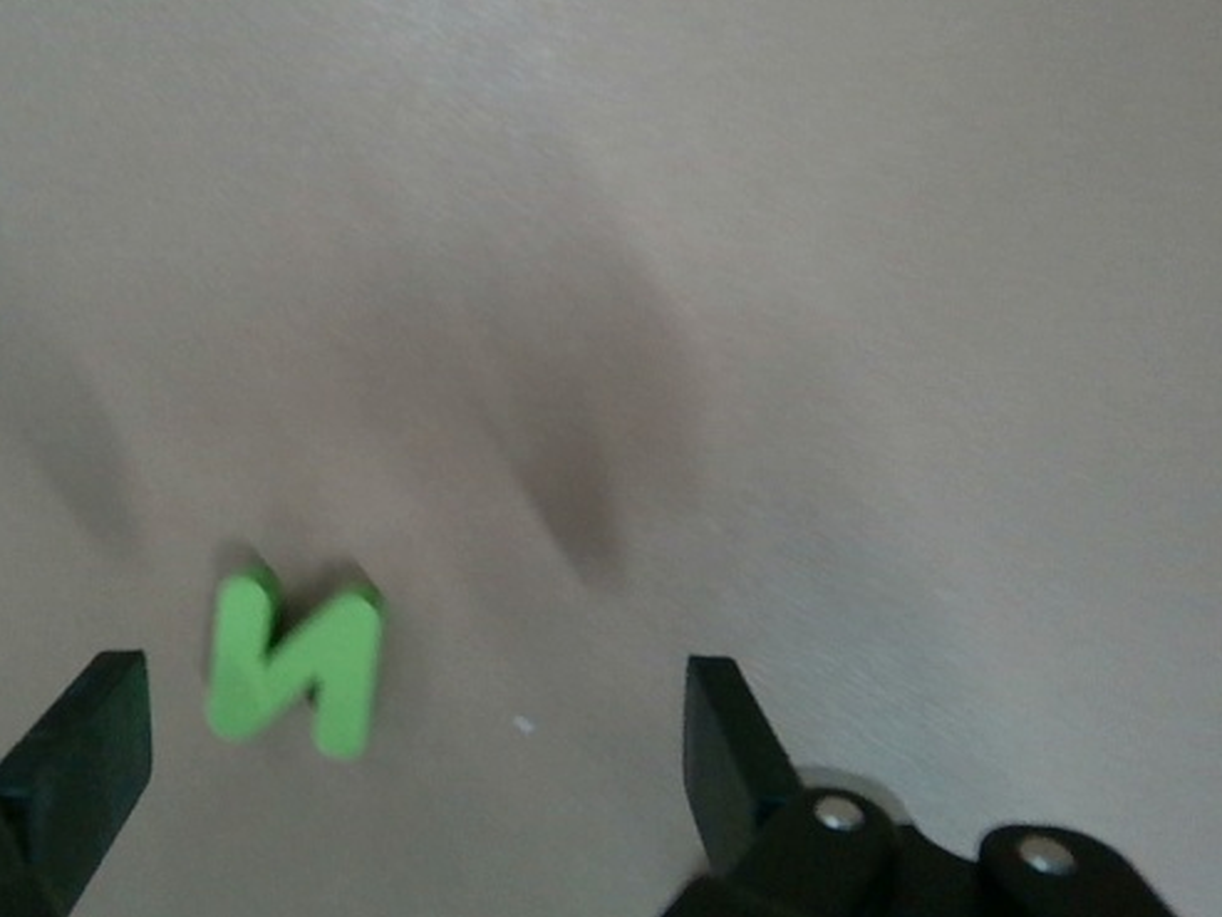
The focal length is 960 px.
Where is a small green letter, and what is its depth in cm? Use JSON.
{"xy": [328, 660], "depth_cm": 17.7}
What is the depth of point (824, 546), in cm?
17.7
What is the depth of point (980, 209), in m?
0.167
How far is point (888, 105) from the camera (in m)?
0.166
